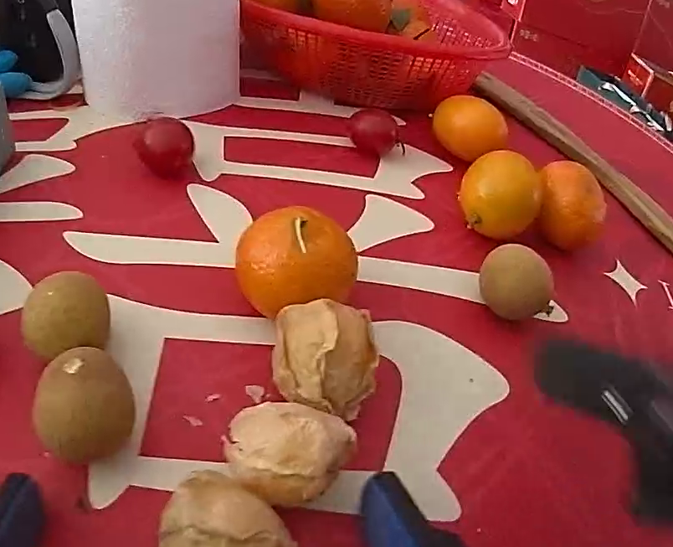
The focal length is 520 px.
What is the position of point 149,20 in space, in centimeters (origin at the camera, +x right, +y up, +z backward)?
(-7.2, 11.2, -19.4)

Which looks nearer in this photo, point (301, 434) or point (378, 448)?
point (301, 434)

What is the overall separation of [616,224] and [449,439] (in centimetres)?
18.3

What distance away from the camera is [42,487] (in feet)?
0.335

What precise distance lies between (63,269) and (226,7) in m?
0.142

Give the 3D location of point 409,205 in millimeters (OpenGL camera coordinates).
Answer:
(31, 28, -213)

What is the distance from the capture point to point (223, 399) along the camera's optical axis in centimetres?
13.2

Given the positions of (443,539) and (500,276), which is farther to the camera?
(500,276)

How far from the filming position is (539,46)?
127.6cm

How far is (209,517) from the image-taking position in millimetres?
87

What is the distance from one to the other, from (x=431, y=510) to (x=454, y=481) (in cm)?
1.1

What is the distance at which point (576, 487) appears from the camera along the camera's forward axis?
0.450 feet

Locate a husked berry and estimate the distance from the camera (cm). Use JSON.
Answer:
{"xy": [226, 540], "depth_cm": 8.4}

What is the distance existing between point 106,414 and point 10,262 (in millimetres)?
83

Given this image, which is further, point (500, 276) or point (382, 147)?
point (382, 147)

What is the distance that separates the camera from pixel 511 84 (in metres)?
0.364

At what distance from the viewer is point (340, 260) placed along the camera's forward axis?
0.145m

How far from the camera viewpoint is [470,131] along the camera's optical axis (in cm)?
23.3
